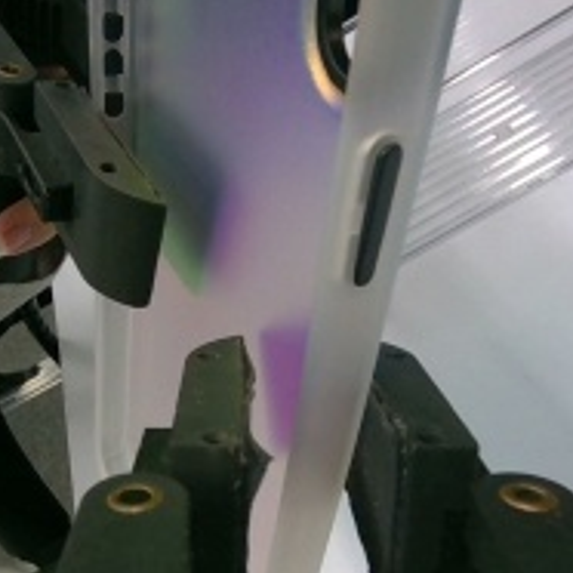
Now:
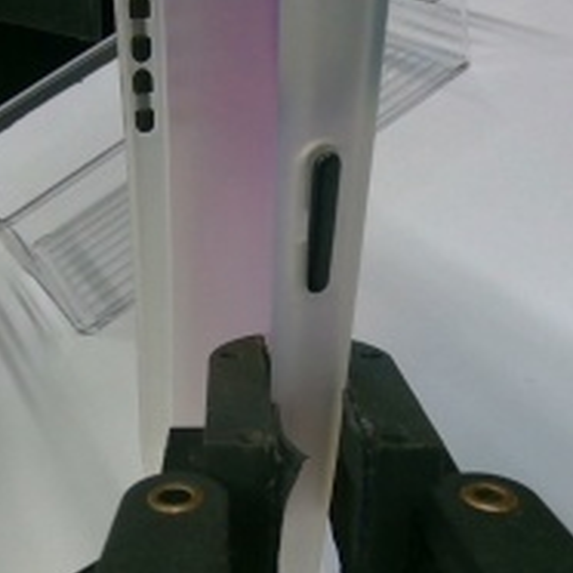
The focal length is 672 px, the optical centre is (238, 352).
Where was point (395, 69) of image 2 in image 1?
out of view
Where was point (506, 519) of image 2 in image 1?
on the gripper
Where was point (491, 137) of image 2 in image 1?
out of view
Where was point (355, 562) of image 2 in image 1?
on the gripper
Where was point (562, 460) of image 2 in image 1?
out of view
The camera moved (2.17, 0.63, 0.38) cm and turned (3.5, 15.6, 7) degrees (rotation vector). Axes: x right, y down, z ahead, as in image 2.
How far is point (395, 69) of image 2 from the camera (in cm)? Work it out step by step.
Match in image 1: out of view, so can't triangulate
Estimated depth: about 36.6 cm
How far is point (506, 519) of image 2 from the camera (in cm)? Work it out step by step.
Match in image 1: it moves with the camera, so can't triangulate
Estimated depth: about 6.7 cm
